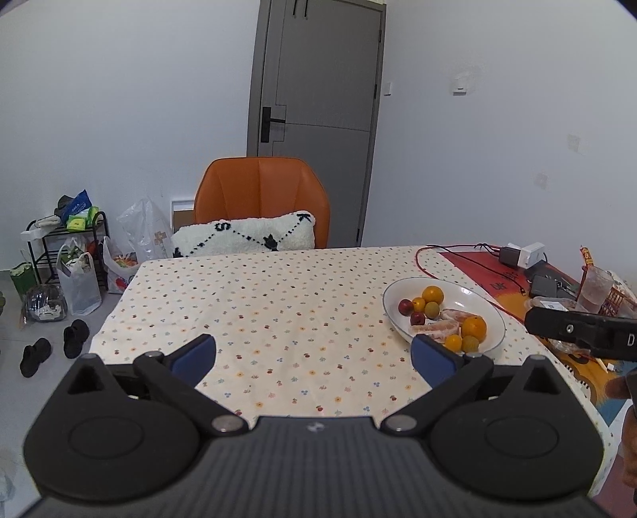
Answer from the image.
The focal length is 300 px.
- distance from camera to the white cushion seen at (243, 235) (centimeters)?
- Roughly 90 centimeters
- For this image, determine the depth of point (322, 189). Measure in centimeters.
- Roughly 104 centimeters
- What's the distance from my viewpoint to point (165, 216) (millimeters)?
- Roughly 1769 millimeters
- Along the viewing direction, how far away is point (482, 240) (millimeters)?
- Roughly 1139 millimeters
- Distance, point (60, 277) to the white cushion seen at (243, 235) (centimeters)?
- Roughly 140 centimeters
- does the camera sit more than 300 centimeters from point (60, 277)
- No
